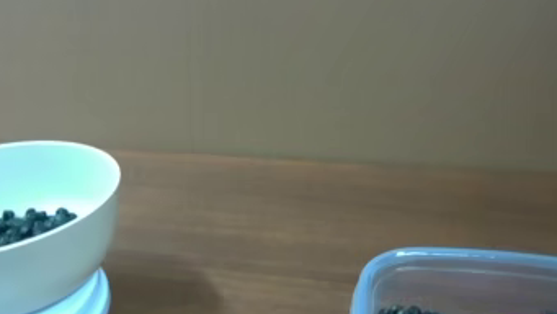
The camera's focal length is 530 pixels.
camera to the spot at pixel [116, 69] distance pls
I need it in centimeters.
Approximately 64.0 centimeters.

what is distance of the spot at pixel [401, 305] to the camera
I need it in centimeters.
The depth is 32.8 centimeters.

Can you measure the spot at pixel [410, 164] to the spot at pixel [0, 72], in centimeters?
It comes to 52.3 centimeters.

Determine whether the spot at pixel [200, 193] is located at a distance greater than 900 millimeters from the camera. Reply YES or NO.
NO.

